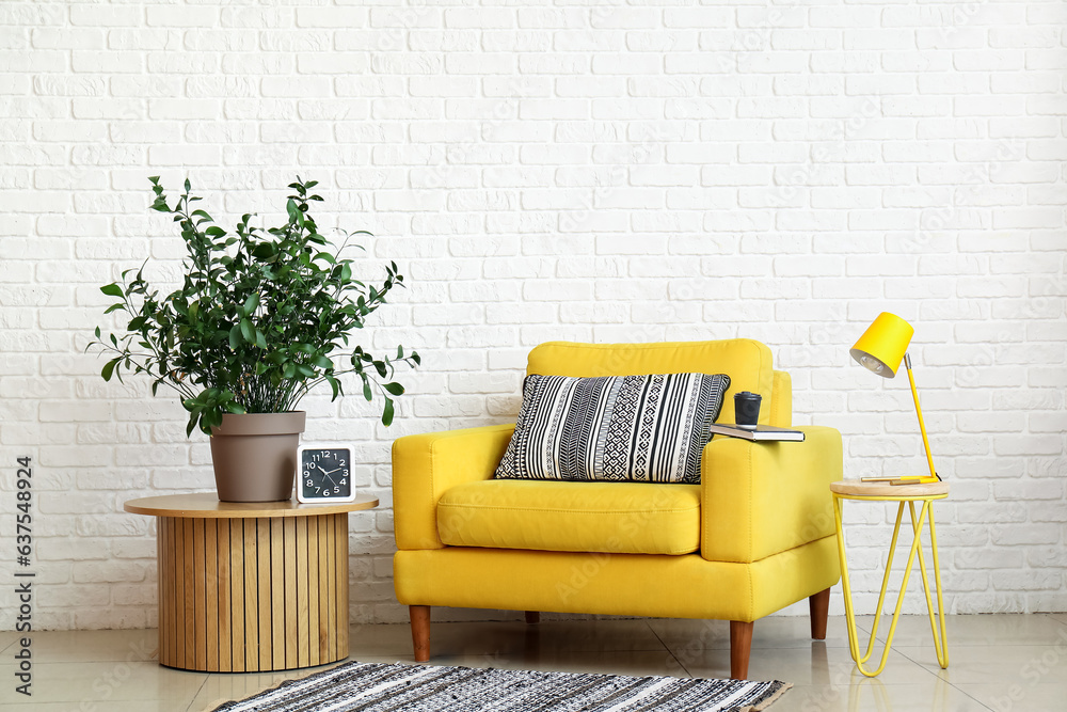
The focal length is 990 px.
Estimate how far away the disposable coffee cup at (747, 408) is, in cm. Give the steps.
Opposite edges: (747, 391), (747, 427)
Actual size ≈ 9.7 cm
Size in the image = 427 − 391 = 36 px
Depth = focal length × actual size / size in the image = 990 × 9.7 / 36 = 266.8 cm
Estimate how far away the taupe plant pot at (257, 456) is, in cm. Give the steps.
Opposite edges: (211, 429), (304, 429)
Actual size ≈ 25.5 cm
Size in the image = 304 − 211 = 93 px
Depth = focal length × actual size / size in the image = 990 × 25.5 / 93 = 271.5 cm
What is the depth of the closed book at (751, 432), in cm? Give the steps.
Opposite edges: (710, 431), (804, 435)
Actual size ≈ 24.0 cm
Size in the image = √((804 − 710)² + (435 − 431)²) = 94 px
Depth = focal length × actual size / size in the image = 990 × 24.0 / 94 = 252.8 cm
